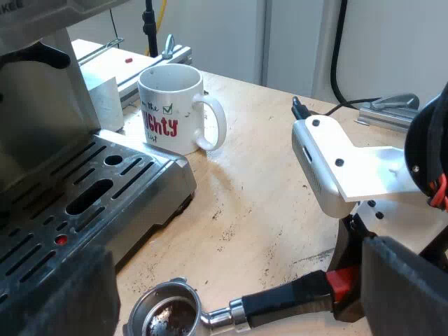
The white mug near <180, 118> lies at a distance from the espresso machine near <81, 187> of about 0.158 metres.
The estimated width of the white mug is 0.103 metres.
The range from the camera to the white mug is 0.526 metres.
